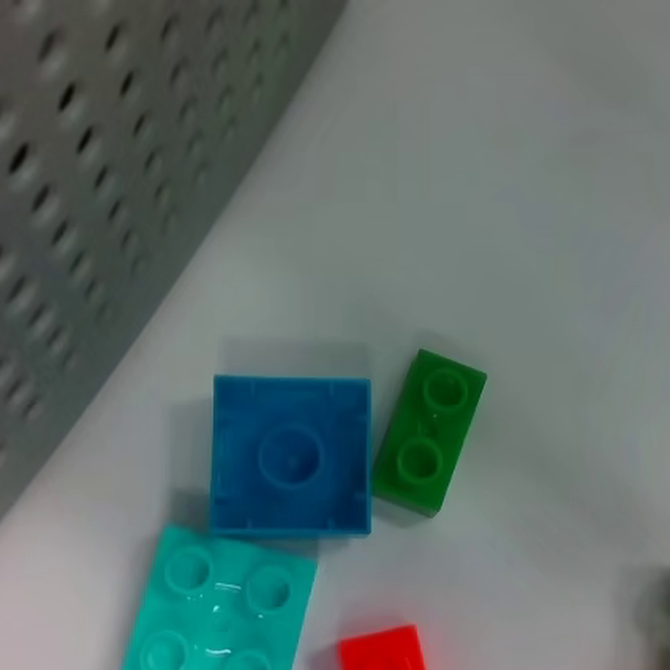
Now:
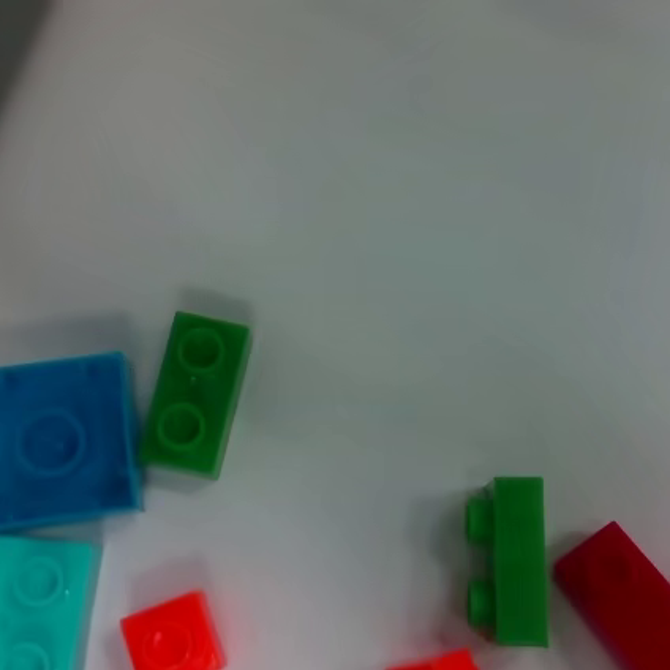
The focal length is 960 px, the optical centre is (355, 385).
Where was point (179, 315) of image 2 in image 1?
[423, 353]
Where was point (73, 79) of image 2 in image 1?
[338, 115]
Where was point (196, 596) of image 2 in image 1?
[413, 630]
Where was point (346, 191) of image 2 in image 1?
[585, 260]
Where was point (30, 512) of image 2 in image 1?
[266, 522]
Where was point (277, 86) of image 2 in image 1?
[529, 151]
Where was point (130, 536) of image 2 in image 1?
[345, 560]
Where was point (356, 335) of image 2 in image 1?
[581, 399]
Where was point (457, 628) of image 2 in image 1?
out of view
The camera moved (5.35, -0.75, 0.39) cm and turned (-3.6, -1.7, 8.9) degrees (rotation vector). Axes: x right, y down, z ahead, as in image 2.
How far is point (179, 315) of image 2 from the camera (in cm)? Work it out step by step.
Match in image 1: (423, 353)
Lens distortion: small
With the camera's turn undone = (423, 353) rotated by (3.6, 1.7, -8.9) degrees = (441, 280)
Disparity in x = 441 - 179 = 262 px
Pixels from centre = 441 - 355 = 86 px
Depth = (focal length · move right - pixels from centre · move ahead) / disparity = (960 · 5.35 - 86 · 0.39) / 262 = (5136 - 33.54) / 262 = 5102.46 / 262 = 19.5 cm
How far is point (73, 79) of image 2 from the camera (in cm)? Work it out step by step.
Match in image 1: (338, 115)
Lens distortion: small
With the camera's turn undone = (338, 115) rotated by (3.6, 1.7, -8.9) degrees = (319, 53)
Disparity in x = 319 - 73 = 246 px
Pixels from centre = 319 - 355 = -36 px
Depth = (focal length · move right - pixels from centre · move ahead) / disparity = (960 · 5.35 - (-36) · 0.39) / 246 = (5136 - (-14.04)) / 246 = 5150.04 / 246 = 20.9 cm
